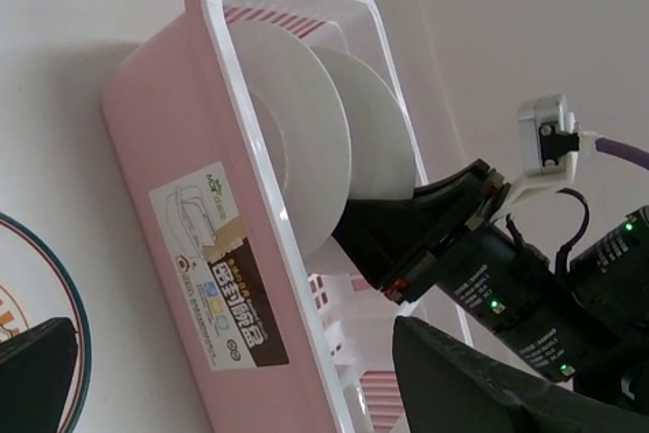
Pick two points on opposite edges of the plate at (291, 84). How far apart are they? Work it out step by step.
Real span: about 14.2 cm
Edges: (272, 24), (335, 225)
Span in pixels = sqrt((335 - 272)^2 + (225 - 24)^2) = 211 px
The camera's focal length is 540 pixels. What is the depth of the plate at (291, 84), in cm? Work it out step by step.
Distance = focal length * real span / span in pixels = 540 * 14.2 / 211 = 36.3 cm
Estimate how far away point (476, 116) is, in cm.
72.3
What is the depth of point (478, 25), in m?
0.69
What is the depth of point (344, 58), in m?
0.38
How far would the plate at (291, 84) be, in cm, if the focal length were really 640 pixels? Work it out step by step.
Distance = focal length * real span / span in pixels = 640 * 14.2 / 211 = 43.1 cm
